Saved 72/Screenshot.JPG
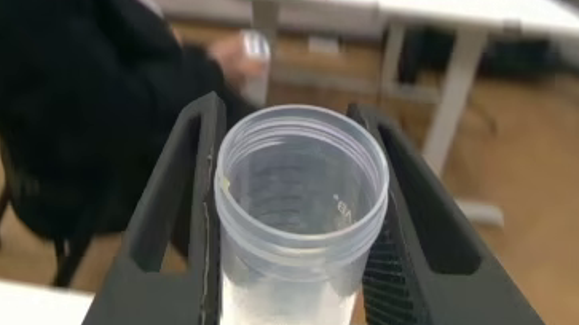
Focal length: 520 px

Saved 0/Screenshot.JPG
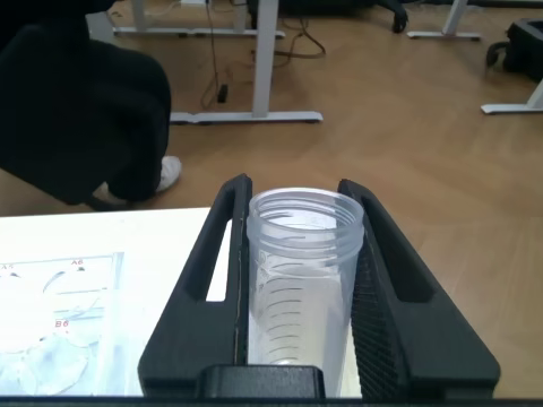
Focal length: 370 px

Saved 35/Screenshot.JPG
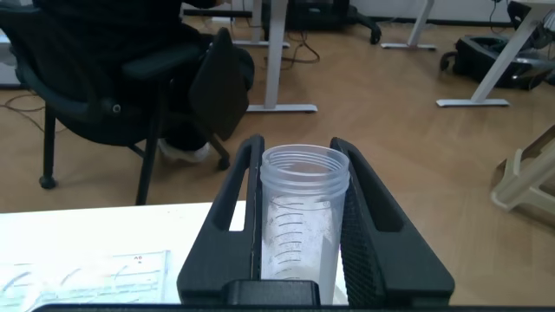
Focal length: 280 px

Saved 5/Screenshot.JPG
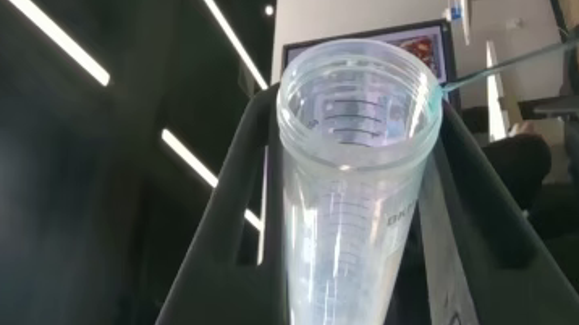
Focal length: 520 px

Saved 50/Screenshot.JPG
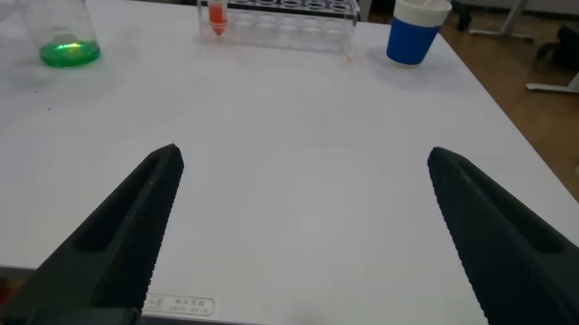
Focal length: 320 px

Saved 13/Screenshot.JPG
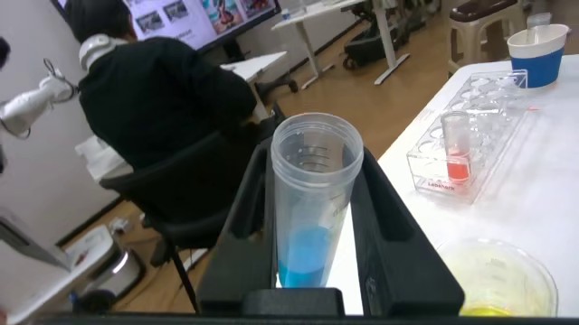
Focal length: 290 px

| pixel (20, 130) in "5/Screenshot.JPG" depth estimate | 3.8 metres |
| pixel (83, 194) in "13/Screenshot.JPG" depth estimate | 2.6 metres |
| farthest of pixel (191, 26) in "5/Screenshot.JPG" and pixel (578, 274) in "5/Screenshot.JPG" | Pixel (191, 26) in "5/Screenshot.JPG" |
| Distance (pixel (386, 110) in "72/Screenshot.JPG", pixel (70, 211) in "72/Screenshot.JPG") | 1.9 metres |
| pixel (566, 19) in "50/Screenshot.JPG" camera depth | 3.3 metres |
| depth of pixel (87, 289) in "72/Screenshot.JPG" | 1.3 metres |
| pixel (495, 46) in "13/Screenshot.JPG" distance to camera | 1.8 metres |
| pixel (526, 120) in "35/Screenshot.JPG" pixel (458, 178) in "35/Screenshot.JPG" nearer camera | Pixel (458, 178) in "35/Screenshot.JPG" |
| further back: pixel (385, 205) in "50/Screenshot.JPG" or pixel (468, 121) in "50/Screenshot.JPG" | Pixel (468, 121) in "50/Screenshot.JPG" |
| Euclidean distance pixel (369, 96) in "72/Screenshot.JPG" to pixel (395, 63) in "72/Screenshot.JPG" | 0.2 metres |
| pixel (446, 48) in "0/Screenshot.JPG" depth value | 2.4 metres |
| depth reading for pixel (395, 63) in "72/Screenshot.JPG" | 2.6 metres |
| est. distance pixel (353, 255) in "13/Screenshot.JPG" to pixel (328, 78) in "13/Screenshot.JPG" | 2.9 metres |
